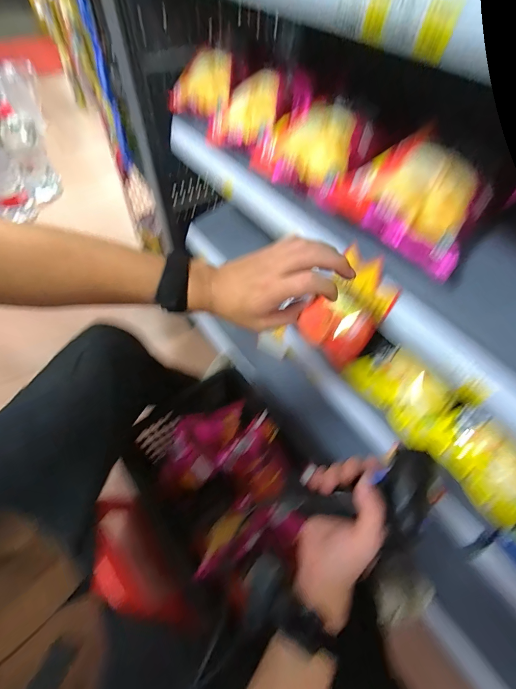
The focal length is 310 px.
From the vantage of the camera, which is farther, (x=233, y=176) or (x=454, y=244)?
(x=233, y=176)

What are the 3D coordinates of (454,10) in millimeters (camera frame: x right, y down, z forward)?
(138, -235, 218)

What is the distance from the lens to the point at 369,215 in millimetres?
368

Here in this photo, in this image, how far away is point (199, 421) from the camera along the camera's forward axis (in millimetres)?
824

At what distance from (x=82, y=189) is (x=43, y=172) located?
1.207ft

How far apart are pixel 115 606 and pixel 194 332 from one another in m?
0.83

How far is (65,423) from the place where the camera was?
1.546 ft

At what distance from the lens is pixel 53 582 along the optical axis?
0.35 meters

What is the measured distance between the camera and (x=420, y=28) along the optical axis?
0.23m

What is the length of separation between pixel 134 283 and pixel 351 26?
0.30 meters

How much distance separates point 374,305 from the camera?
0.40m

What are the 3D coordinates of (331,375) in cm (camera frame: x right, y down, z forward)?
(13.8, 5.9, 58.5)

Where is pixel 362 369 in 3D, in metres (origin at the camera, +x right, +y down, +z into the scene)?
(0.179, 0.043, 0.529)

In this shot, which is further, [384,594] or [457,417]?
[384,594]

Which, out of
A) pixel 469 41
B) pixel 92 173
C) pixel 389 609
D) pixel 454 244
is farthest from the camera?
pixel 92 173

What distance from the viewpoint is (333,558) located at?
29.2 cm

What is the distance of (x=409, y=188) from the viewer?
345 millimetres

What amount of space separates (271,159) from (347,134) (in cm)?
10.8

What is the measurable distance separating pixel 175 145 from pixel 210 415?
24.93 inches

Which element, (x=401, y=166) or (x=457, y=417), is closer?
(x=401, y=166)

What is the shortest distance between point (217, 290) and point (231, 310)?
0.083ft

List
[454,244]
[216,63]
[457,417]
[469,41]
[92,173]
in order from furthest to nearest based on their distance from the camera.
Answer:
[92,173] > [216,63] > [457,417] > [454,244] > [469,41]

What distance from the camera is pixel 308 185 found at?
0.41 metres
